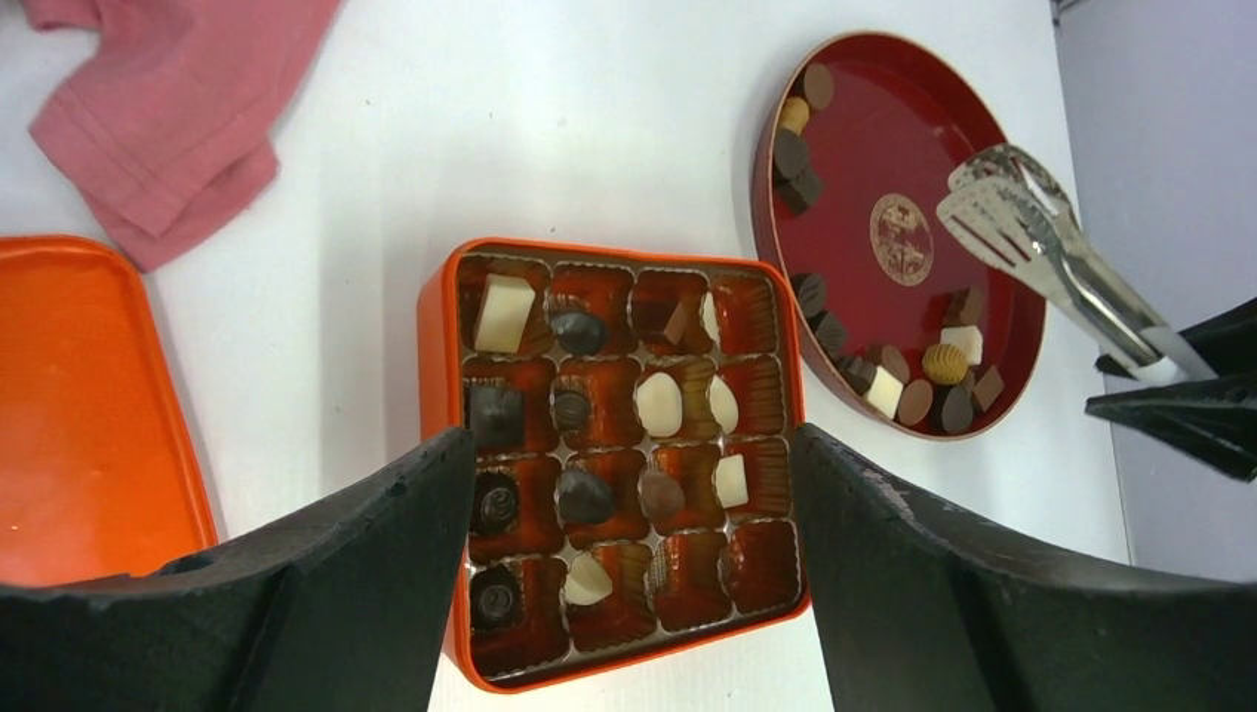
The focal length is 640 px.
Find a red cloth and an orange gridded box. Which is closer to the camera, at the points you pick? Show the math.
Red cloth: at (150, 126), depth ~ 23.3 cm
Orange gridded box: at (704, 567), depth ~ 31.0 cm
Depths: 23.3 < 31.0
Closer: red cloth
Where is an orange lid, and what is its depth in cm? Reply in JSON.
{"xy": [103, 490], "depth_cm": 23.3}
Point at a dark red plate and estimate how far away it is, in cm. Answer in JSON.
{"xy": [904, 122], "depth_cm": 50.4}
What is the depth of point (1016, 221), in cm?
31.2
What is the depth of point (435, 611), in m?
0.118
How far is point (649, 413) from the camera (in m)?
0.327
